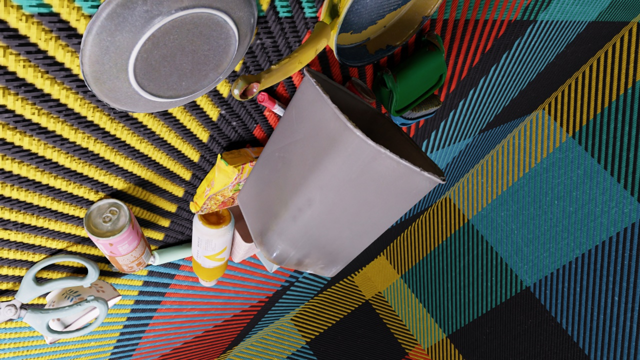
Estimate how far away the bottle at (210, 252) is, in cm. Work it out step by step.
Opposite edges: (215, 211), (211, 286)
Real span ≈ 13.4 cm
Span in pixels = sqrt((215 - 211)^2 + (286 - 211)^2) = 75 px
Focal length ≈ 460 px
Distance = focal length * real span / span in pixels = 460 * 13.4 / 75 = 82.2 cm
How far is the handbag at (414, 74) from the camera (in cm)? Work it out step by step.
Opposite edges: (377, 100), (443, 46)
Real span ≈ 14.7 cm
Span in pixels = sqrt((443 - 377)^2 + (100 - 46)^2) = 85 px
Distance = focal length * real span / span in pixels = 460 * 14.7 / 85 = 79.6 cm
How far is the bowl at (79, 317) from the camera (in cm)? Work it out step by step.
Opposite edges: (43, 335), (119, 293)
Real span ≈ 13.0 cm
Span in pixels = sqrt((119 - 43)^2 + (335 - 293)^2) = 87 px
Distance = focal length * real span / span in pixels = 460 * 13.0 / 87 = 68.7 cm
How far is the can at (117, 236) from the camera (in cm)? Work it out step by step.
Opposite edges: (93, 204), (146, 266)
Real span ≈ 11.1 cm
Span in pixels = sqrt((146 - 93)^2 + (266 - 204)^2) = 82 px
Distance = focal length * real span / span in pixels = 460 * 11.1 / 82 = 62.3 cm
